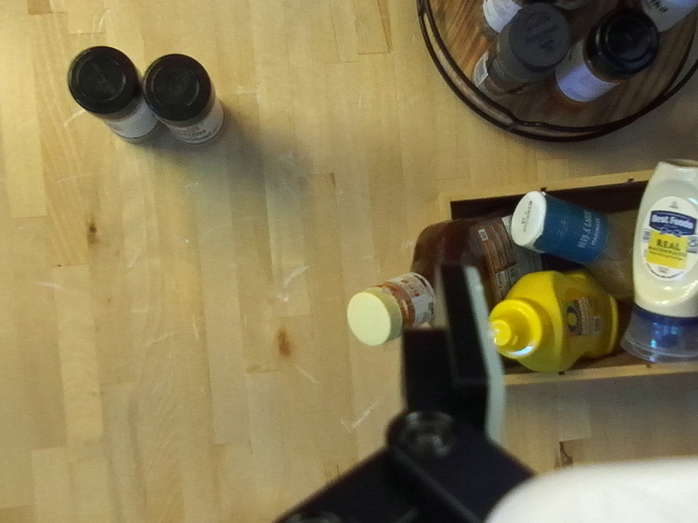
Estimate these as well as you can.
1. If only the right half of the picture were kept, would the part of the round tray at (534, 114) be cropped out?
a: no
b: yes
a
2. If the jar at (617, 49) swapped spots with whatever lies at the centre of the frame, would the jar at (617, 49) head right or left?
a: left
b: right
a
